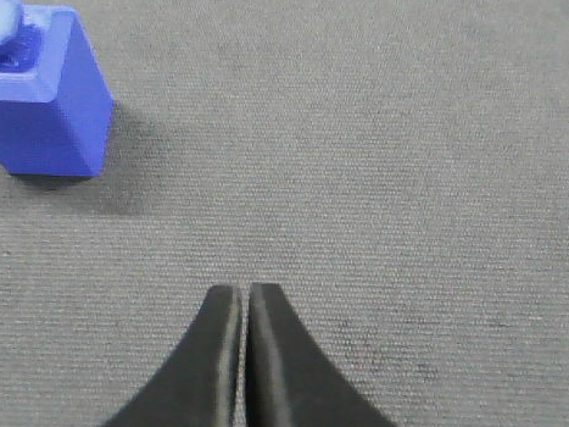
From the viewpoint of this photo, the spot at x=391, y=394 is 25 centimeters away.
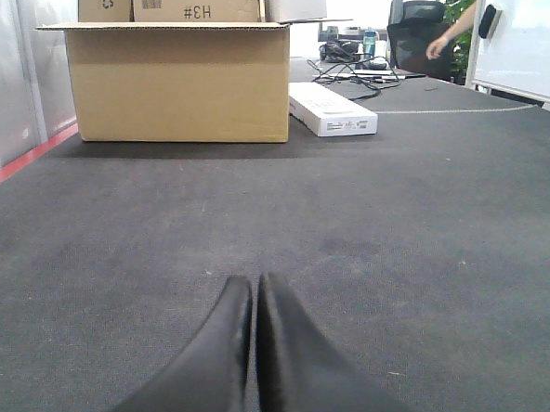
From the viewpoint of this photo, the spot at x=58, y=365 is 36 centimeters away.
